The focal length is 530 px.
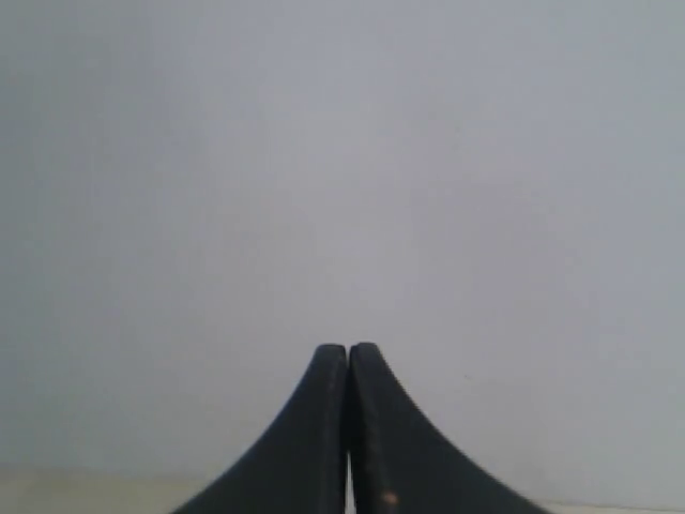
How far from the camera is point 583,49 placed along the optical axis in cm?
39.7

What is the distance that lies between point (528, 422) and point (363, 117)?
355 mm

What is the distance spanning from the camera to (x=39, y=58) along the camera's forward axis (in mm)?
539

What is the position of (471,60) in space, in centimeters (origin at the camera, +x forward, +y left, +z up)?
(42.4, -10.4, 14.1)

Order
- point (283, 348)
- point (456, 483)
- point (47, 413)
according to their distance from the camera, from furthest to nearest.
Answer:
point (47, 413) > point (283, 348) > point (456, 483)

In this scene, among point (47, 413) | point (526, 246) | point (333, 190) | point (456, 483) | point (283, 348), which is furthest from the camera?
point (47, 413)

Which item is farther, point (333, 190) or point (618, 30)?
point (333, 190)

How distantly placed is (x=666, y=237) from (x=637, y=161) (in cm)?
6.9

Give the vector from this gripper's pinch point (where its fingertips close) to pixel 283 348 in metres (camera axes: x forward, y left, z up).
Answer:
(0.500, 0.069, -0.098)

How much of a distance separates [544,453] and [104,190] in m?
0.559

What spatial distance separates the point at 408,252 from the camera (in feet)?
1.689

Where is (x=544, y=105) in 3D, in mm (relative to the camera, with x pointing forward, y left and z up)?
(421, -161, 104)

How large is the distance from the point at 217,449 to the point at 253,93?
1.616 feet

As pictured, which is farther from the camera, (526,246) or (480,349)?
(480,349)

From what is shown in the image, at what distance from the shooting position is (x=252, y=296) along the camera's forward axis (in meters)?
0.601

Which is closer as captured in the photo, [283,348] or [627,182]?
[627,182]

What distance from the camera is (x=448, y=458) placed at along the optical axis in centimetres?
7.3

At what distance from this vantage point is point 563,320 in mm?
492

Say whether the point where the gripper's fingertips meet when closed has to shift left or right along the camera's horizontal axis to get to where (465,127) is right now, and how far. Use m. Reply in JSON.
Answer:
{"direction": "right", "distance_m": 0.104}

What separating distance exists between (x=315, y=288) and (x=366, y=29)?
10.50 inches

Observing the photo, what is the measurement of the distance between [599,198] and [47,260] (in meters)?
0.640

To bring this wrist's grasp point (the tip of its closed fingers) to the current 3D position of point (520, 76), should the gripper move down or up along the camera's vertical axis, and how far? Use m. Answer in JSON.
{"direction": "up", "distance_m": 0.160}

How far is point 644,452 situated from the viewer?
51.9 cm

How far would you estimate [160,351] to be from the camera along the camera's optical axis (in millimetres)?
687

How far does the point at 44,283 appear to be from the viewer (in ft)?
2.300

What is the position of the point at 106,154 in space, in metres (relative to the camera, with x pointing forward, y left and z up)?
(0.578, 0.255, 0.089)

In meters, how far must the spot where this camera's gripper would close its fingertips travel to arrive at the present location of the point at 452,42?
0.367
